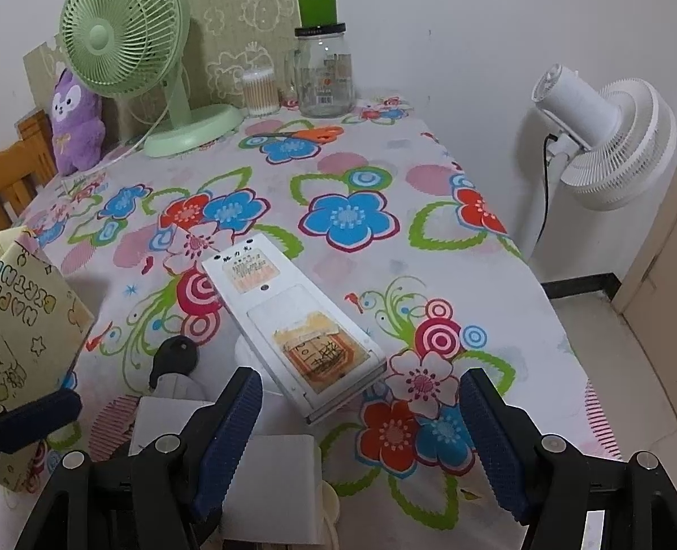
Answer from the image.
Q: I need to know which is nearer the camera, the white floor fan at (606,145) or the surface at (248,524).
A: The surface at (248,524).
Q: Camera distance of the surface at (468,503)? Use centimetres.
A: ~12.5 centimetres.
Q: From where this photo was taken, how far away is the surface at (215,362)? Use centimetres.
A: ~19.5 centimetres.
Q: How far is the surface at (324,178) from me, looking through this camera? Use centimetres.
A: ~33.7 centimetres.
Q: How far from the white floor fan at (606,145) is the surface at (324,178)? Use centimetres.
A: ~49.7 centimetres.
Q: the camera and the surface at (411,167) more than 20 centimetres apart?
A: Yes.
